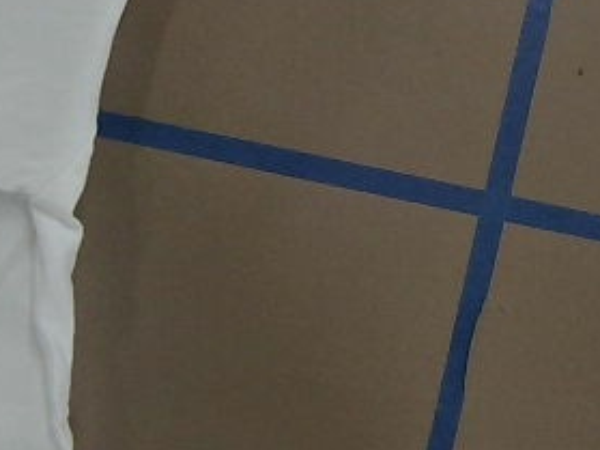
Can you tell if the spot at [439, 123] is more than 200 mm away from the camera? yes
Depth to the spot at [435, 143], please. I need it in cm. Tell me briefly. The distance from the camera to the spot at [435, 143] is 36.8 cm.
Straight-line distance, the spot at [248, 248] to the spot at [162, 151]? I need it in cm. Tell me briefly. As the crow flies, the spot at [248, 248] to the spot at [162, 151] is 4.8 cm.
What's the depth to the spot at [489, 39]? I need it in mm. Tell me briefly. From where the picture was taken, the spot at [489, 39] is about 363 mm away.
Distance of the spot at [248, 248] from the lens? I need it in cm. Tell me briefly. Measured from the camera, the spot at [248, 248] is 37.4 cm away.
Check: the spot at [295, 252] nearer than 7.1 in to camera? no
